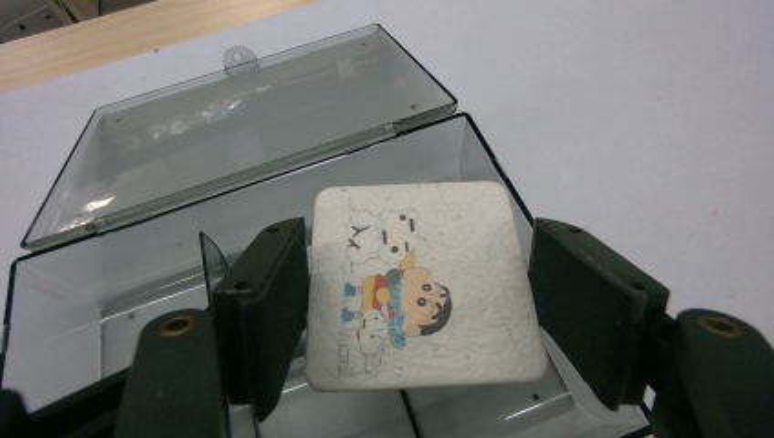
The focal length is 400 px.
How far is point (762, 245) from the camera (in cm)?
17.4
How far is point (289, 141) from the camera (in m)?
0.206
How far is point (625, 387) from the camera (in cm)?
6.4
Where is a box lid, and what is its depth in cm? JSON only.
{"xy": [294, 106], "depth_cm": 22.3}
